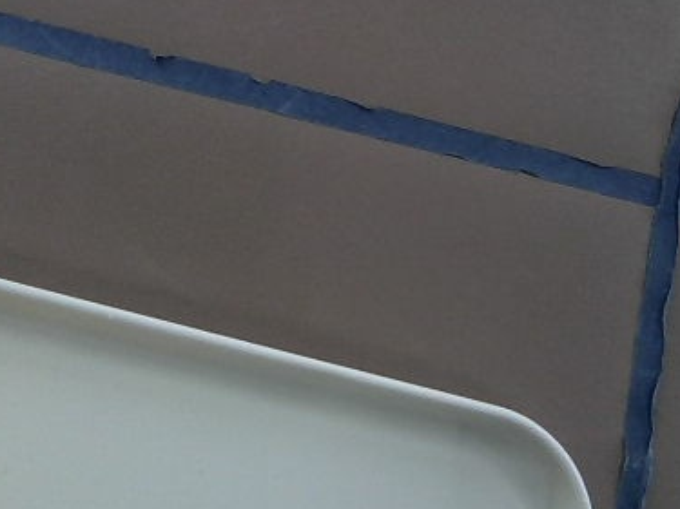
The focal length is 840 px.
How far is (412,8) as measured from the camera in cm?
26.1

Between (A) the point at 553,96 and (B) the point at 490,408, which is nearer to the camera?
(B) the point at 490,408

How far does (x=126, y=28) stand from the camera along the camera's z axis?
0.249 m

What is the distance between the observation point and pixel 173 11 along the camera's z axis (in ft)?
0.823

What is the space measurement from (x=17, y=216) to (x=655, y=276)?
0.625ft

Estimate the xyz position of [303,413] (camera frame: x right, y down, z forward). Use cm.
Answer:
(-1.0, 4.5, 24.1)

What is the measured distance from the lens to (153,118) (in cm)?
24.7

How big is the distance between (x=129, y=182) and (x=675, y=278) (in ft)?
0.553

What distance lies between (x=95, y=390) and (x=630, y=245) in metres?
0.164

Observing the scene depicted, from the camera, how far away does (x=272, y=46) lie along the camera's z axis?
25.4 centimetres

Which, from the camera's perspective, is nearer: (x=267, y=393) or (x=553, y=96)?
(x=267, y=393)

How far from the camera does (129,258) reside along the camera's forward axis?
0.791ft

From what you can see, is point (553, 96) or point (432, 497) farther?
point (553, 96)

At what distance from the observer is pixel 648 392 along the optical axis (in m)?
0.257

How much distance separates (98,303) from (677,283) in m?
0.174

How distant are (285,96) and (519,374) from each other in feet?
0.356

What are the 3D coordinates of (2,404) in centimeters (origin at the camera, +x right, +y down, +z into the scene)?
(-9.0, 4.0, 23.1)

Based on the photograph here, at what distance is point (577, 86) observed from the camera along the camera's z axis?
26.5cm

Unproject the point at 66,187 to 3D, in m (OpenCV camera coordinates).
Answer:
(-0.078, -0.019, 0.241)

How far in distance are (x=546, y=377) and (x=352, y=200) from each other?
0.078 meters

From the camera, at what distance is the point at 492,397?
0.250m
